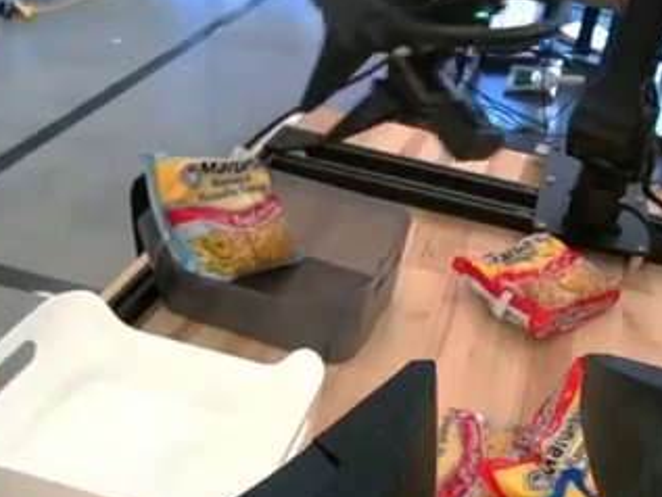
[request] Does point (615,435) sit beyond the 150mm mark from the camera? (Y/N)
[reply] N
[request] point (318,460) vs point (575,345), which is further away
Reply in plain English.
[reply] Comparing how far point (318,460) and point (575,345) are from the camera, the farther is point (575,345).
[request] What's the camera's distance to point (109,105) in millimeters? Reply in plain English.
[reply] The scene depth at point (109,105) is 2784mm.
[request] Point (159,21) is how far from the camera in millimeters? Reply in plain English.
[reply] The camera sees point (159,21) at a depth of 3616mm.
[request] From where this photo was taken, how far away is point (262,333) in millimeters? Reply in plain English.
[reply] In camera coordinates, point (262,333) has a depth of 574mm.
[request] Tell me the distance from the viewpoint to point (506,404). (Unit: millimeters) Reply in plain English.
[reply] In camera coordinates, point (506,404) has a depth of 530mm.
[request] Between point (615,435) and point (109,105), how far is it in millimeters? Reply in plain English.
[reply] The estimated distance from point (615,435) to point (109,105) is 2892mm.
